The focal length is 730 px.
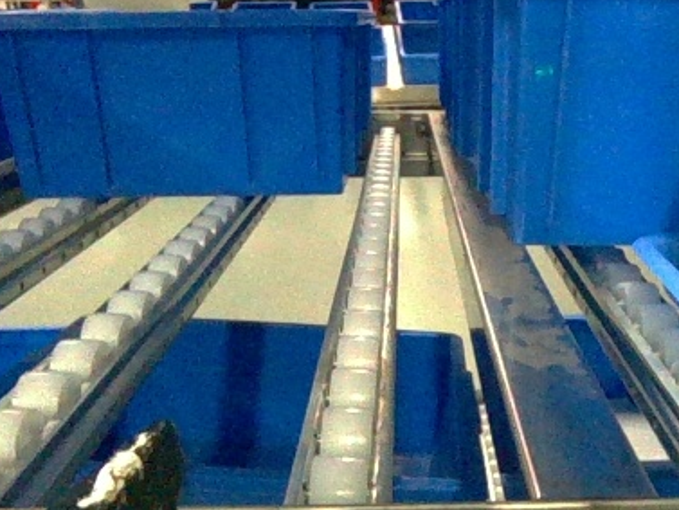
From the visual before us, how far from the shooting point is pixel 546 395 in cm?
31.1

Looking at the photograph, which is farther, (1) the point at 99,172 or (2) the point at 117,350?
(1) the point at 99,172

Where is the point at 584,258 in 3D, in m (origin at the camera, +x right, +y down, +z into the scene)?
(0.158, 0.002, 0.453)

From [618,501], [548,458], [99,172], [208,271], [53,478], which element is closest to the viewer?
[618,501]

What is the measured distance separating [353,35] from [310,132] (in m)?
0.098

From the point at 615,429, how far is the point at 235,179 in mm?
494

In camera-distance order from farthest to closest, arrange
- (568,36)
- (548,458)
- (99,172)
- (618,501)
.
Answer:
1. (99,172)
2. (568,36)
3. (548,458)
4. (618,501)

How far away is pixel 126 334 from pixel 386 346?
15.5 cm

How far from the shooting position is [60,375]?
1.227ft

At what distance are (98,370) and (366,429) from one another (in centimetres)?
16.4

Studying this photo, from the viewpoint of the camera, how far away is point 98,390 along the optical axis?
387 mm

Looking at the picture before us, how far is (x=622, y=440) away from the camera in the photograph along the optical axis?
276mm

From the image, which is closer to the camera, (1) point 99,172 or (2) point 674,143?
(2) point 674,143

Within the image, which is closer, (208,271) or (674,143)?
(674,143)

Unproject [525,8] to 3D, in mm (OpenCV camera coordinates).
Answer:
(103, -137, 395)

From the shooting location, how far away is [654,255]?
1.292ft

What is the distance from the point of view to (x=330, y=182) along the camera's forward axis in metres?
0.706

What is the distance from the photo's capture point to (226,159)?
70.0cm

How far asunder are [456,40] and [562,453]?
0.501 meters

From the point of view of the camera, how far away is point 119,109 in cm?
68.8

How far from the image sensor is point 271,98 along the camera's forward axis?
67.6 cm

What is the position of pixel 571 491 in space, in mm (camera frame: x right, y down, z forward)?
(84, 85, 250)

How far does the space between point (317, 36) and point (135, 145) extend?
198 mm
